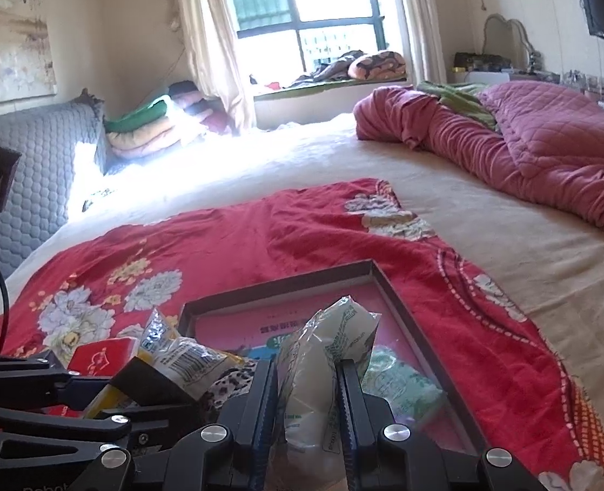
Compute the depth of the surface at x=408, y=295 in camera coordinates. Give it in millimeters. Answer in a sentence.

It's 344 mm away.

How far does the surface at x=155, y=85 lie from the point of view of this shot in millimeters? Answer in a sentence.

I'd say 2442 mm.

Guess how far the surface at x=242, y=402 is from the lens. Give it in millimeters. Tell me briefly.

Maybe 95 mm.

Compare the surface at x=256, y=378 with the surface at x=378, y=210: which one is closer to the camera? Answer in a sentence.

The surface at x=256, y=378 is nearer.

